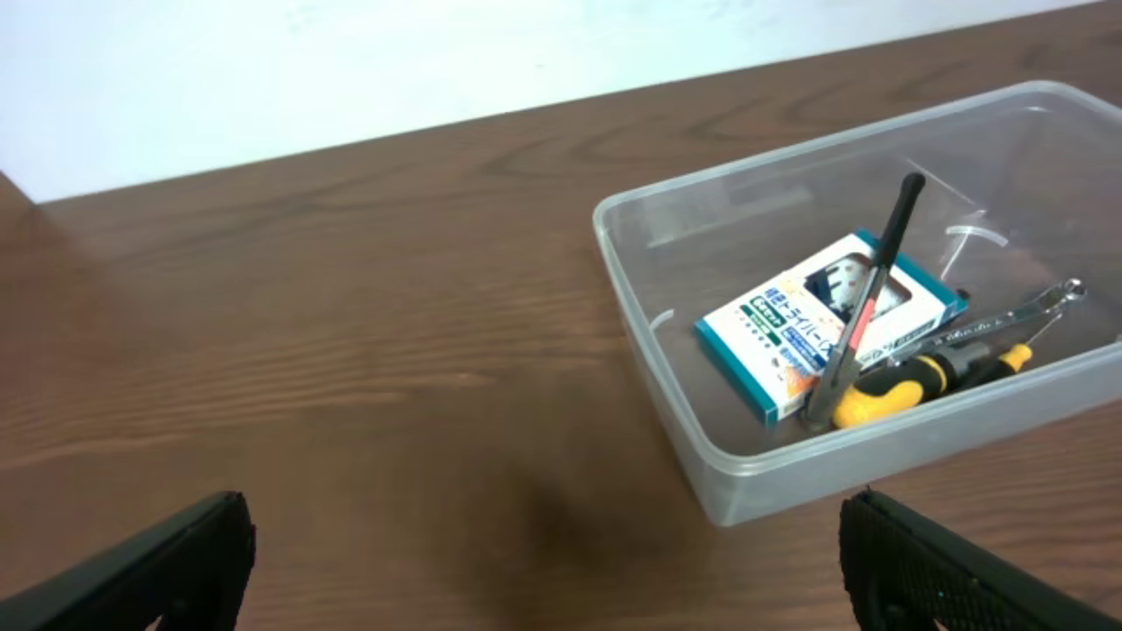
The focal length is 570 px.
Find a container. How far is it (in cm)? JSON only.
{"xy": [1014, 149], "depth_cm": 38.0}
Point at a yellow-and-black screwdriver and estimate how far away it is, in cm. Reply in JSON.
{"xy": [894, 388], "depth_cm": 31.0}
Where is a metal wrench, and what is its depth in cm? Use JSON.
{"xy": [1065, 291], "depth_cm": 35.8}
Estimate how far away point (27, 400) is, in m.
0.44
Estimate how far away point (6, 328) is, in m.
0.50
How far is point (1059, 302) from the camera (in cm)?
35.6
